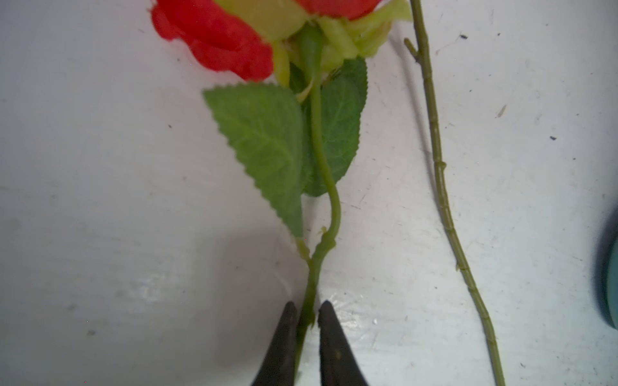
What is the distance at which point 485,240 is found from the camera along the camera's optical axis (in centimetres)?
12.5

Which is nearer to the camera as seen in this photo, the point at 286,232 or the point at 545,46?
the point at 286,232

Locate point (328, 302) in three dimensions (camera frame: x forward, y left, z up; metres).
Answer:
(0.092, -0.009, -0.045)

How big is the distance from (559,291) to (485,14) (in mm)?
168

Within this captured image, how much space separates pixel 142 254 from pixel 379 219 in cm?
10.3

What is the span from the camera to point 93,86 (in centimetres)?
7.7

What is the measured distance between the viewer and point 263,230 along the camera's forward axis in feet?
0.309

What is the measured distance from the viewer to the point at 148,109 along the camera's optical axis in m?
0.081

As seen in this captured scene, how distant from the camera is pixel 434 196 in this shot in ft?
0.377

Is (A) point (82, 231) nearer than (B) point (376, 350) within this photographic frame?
Yes

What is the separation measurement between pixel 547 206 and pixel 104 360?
0.782 ft

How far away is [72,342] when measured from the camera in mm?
79

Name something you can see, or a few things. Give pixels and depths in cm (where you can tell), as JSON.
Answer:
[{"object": "table", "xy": [100, 167], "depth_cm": 7.9}, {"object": "red rose", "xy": [214, 36]}]

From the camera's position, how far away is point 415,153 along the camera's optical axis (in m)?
0.111

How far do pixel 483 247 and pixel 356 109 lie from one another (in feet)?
0.354

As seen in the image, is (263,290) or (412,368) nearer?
(263,290)

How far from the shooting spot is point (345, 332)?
105 millimetres

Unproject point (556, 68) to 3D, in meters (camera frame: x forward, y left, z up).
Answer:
(0.134, -0.154, 0.069)
